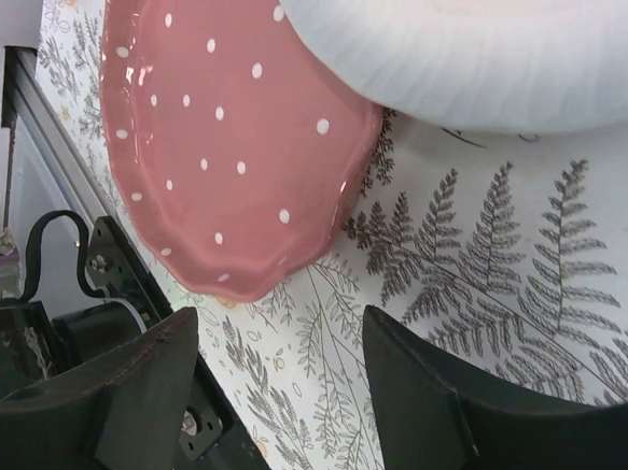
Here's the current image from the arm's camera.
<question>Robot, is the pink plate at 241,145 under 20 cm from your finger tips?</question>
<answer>Yes.</answer>
